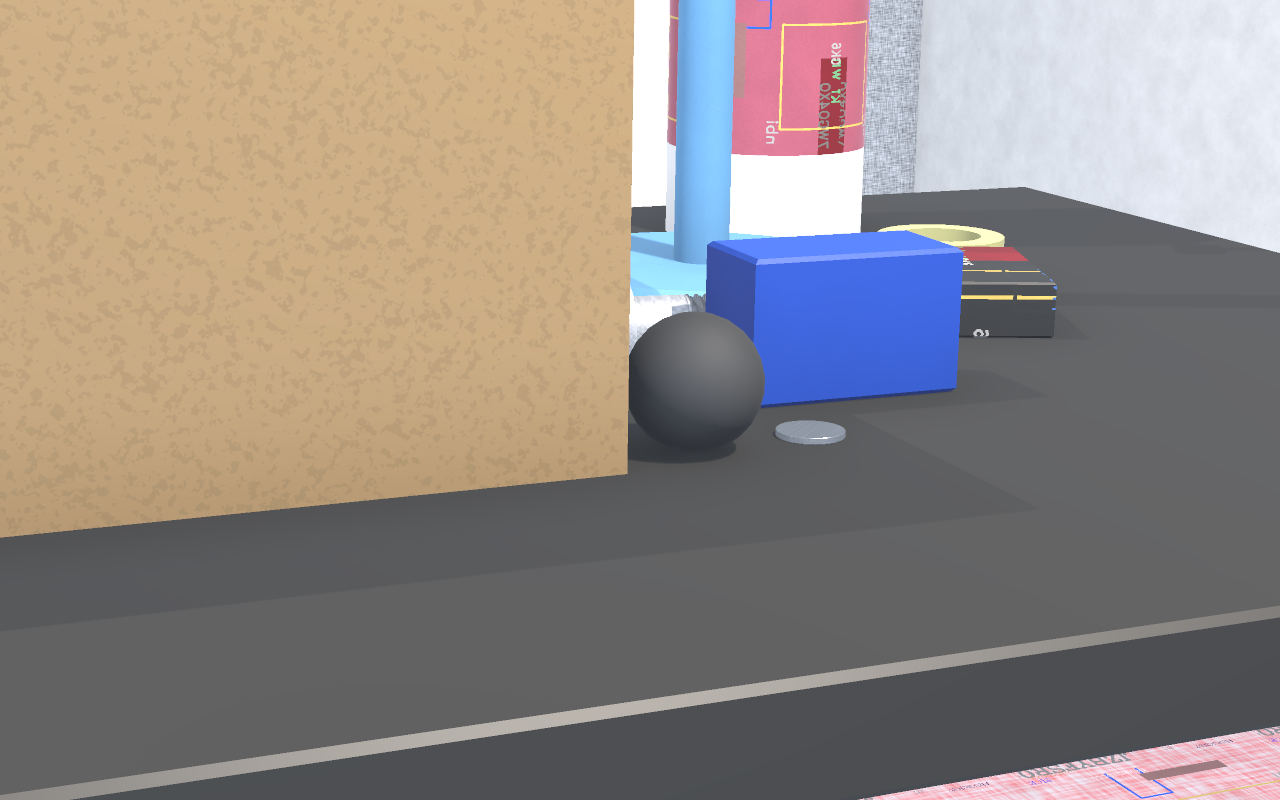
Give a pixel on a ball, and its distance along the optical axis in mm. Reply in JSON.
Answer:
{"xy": [695, 382], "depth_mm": 592}

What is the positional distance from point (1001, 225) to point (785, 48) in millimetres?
154

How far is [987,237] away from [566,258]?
13.01 inches

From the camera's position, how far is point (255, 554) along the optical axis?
51.9 centimetres

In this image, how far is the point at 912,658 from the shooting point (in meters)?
0.459

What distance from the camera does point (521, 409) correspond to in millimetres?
575

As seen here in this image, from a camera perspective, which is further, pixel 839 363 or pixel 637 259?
pixel 637 259

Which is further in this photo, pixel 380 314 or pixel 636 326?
pixel 636 326

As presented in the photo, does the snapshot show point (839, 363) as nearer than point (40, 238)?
No

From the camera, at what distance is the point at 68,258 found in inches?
20.46

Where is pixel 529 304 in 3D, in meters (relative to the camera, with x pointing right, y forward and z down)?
(-0.029, 0.569, -0.025)

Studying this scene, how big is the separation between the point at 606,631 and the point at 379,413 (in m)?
0.116

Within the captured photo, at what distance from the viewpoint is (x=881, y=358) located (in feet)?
2.216

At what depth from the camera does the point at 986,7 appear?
4410 millimetres

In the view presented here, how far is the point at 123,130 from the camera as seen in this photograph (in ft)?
1.698

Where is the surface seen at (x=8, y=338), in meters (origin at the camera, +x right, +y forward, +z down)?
(-0.151, 0.518, -0.015)

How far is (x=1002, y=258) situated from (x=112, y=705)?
465 millimetres

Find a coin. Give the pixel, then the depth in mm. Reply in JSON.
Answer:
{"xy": [810, 432], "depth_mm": 630}

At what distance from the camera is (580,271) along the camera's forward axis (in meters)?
0.573
